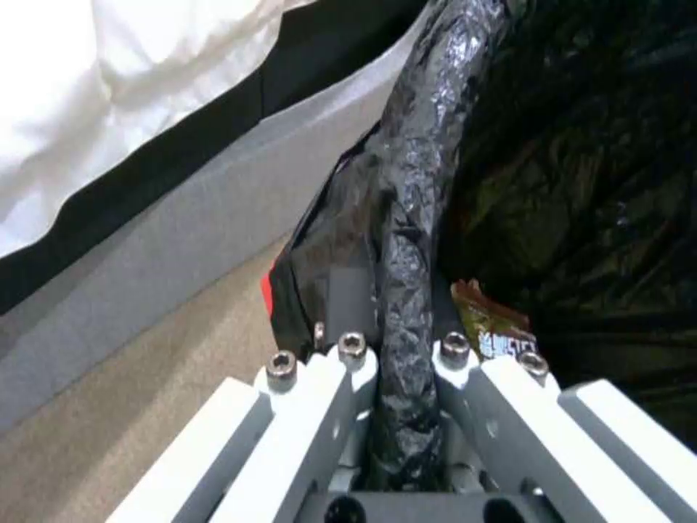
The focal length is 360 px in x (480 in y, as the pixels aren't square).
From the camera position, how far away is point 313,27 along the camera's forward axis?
567 millimetres

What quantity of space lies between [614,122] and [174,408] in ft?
1.772

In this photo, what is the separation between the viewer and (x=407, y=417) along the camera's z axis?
8.4 centimetres

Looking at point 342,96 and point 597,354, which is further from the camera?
point 342,96

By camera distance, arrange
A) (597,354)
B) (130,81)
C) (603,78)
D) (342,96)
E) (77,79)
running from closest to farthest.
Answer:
(603,78), (597,354), (77,79), (130,81), (342,96)

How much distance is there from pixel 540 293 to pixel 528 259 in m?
0.025

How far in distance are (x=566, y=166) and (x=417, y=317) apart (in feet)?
0.509

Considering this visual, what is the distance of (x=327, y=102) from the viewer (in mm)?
649

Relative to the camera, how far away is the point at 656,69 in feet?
0.529

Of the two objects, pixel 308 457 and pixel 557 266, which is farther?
pixel 557 266

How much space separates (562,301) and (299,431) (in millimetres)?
220

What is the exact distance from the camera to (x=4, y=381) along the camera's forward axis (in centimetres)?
40.8

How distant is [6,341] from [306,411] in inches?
19.18

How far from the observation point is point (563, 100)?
176 millimetres

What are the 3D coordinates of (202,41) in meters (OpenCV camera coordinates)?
(-0.140, -0.158, 0.338)

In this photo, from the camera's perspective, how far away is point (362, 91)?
704mm

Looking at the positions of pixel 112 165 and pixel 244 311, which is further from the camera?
pixel 244 311

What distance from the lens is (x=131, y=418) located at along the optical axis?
483mm

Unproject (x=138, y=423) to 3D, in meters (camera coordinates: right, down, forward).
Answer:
(-0.287, 0.167, 0.480)

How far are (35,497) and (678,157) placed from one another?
64.2 cm

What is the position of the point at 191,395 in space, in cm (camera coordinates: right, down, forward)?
(-22.8, 14.7, 51.2)

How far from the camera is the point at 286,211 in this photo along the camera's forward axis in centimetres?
67.0

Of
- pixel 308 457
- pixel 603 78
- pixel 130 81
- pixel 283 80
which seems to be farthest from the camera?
pixel 283 80
